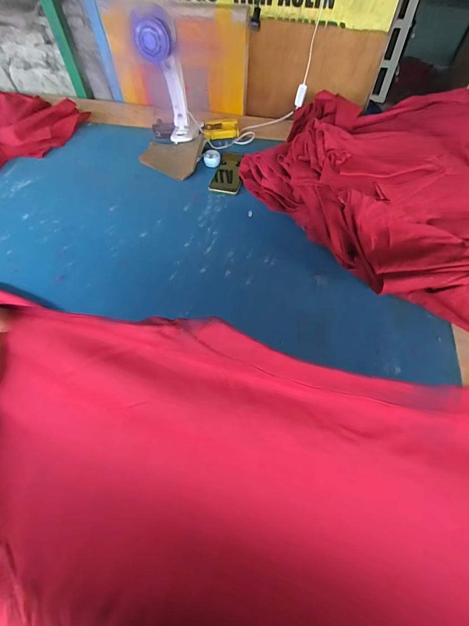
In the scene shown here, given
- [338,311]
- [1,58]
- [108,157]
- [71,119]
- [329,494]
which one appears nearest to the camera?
[329,494]

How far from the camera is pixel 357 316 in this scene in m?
0.601

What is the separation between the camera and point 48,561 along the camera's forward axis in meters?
0.276

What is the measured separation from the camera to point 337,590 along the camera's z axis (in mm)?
229

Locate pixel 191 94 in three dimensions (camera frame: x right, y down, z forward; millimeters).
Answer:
(-145, -726, 1026)

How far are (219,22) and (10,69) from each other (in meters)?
0.834

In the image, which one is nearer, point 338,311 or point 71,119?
point 338,311

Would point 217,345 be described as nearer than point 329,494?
Yes

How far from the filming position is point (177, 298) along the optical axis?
641 mm

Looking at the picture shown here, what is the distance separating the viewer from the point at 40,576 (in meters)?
0.282

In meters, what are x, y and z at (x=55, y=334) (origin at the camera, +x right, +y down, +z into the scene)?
(-0.131, 0.015, 0.226)

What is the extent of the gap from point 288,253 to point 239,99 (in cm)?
63.6

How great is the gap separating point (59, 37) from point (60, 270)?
0.826 metres

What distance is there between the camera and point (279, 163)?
0.724 meters

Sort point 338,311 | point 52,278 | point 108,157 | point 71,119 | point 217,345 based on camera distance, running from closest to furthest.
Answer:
point 217,345
point 338,311
point 52,278
point 108,157
point 71,119

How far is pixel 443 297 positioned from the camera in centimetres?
57.3

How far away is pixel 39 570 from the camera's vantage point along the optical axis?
0.925 ft

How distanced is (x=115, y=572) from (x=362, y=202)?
25.16 inches

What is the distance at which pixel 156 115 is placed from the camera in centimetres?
99.3

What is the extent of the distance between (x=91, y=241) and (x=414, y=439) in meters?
0.728

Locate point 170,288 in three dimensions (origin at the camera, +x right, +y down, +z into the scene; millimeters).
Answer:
(-136, -52, 653)

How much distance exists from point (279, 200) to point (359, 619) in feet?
2.296
